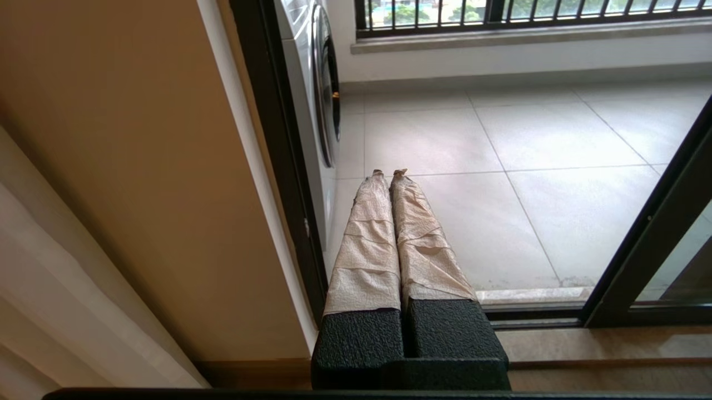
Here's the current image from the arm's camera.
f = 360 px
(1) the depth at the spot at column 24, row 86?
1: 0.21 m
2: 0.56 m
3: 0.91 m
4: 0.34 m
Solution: 4
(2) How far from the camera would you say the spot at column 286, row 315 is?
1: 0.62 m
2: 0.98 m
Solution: 1
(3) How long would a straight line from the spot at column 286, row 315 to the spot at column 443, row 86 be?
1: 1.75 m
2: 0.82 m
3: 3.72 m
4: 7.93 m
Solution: 1
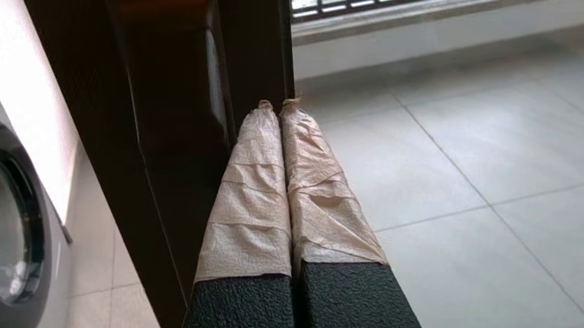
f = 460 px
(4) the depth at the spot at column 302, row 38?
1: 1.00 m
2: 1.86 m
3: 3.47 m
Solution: 2
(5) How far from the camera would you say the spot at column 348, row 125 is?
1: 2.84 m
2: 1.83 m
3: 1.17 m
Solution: 2
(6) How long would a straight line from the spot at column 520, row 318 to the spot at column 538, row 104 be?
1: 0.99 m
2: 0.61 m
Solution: 1
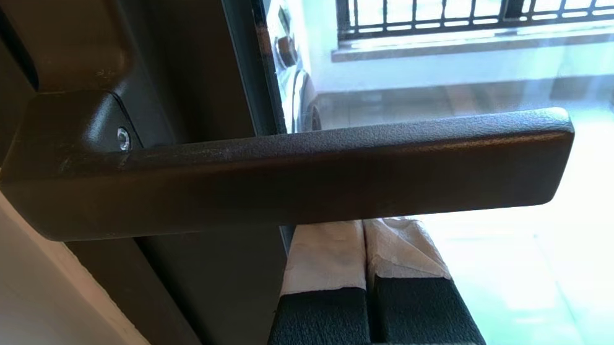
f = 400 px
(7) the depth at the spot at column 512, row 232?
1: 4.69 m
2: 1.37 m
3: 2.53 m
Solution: 2
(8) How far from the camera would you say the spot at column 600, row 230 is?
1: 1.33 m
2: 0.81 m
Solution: 1
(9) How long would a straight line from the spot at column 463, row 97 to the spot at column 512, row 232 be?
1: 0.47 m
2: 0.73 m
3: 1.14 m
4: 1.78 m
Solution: 2
